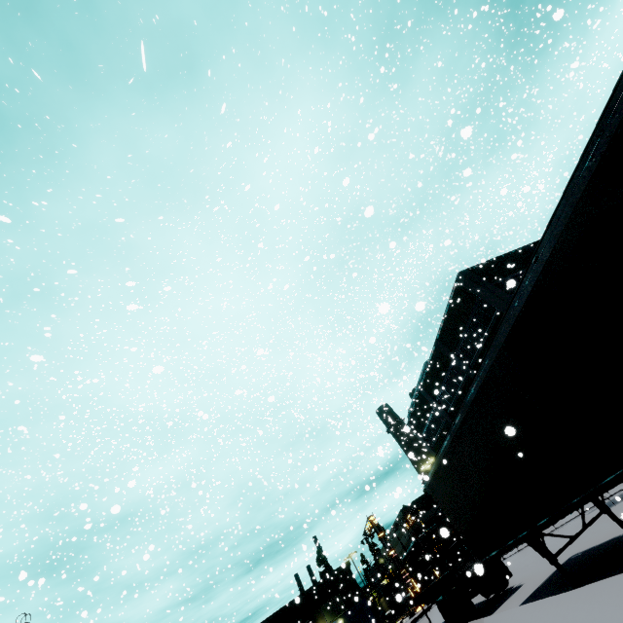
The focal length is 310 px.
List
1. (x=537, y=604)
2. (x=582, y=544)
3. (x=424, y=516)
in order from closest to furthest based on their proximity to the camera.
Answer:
(x=537, y=604), (x=582, y=544), (x=424, y=516)

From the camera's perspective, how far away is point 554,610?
515 centimetres

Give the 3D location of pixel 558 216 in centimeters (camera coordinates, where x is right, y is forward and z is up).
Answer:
(370, 467, 142)

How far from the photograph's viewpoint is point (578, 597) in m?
4.93

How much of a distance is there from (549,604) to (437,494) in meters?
5.86

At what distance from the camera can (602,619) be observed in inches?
149

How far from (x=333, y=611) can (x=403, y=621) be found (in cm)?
1797

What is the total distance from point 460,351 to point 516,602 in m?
21.4

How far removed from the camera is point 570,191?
4414 mm

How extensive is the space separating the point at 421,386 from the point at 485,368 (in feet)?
104

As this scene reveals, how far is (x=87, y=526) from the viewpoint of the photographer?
7.49 metres

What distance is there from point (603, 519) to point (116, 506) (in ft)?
50.4

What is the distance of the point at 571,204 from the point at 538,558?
53.4 feet

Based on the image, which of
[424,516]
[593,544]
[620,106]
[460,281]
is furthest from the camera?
[424,516]

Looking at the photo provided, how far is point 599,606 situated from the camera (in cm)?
415

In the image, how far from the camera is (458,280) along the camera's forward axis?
26500 mm

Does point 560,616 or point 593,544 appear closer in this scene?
point 560,616

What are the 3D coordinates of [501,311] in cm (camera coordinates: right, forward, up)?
(1465, 2398, -4)

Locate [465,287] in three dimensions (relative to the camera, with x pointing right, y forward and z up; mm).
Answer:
(12878, 26000, 1991)

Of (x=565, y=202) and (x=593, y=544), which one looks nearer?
(x=565, y=202)

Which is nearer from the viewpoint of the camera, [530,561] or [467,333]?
[530,561]

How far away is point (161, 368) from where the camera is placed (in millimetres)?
3775

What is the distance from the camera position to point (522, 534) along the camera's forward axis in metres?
7.92
